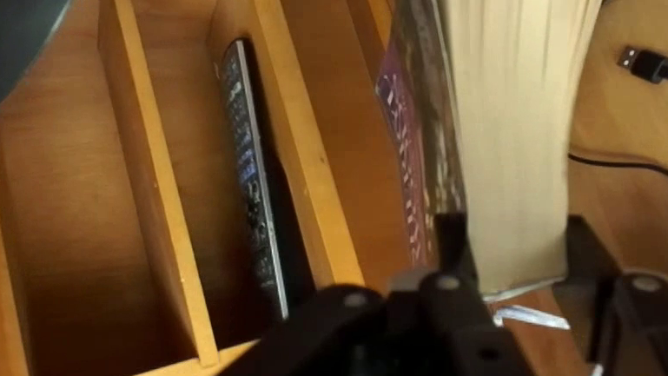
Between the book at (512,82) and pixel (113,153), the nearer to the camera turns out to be the book at (512,82).
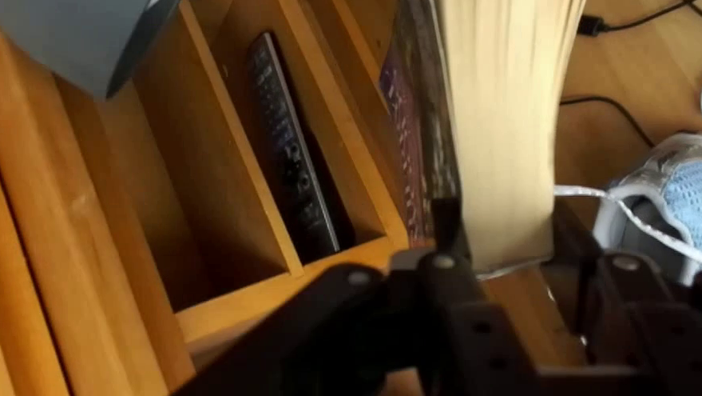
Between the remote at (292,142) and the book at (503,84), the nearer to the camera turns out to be the book.
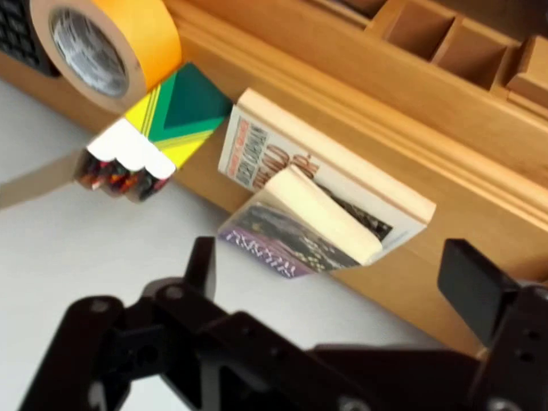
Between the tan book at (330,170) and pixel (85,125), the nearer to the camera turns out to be the tan book at (330,170).
